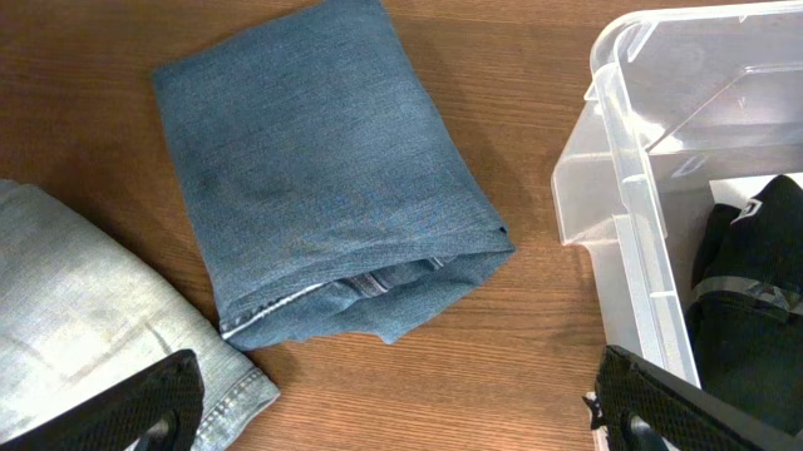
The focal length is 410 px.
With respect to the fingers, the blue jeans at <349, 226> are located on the left.
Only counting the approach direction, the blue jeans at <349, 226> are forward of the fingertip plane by 0.158 m.
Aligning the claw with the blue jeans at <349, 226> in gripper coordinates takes 0.033 m to the left and 0.040 m down.
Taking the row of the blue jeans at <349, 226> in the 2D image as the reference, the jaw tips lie below it.
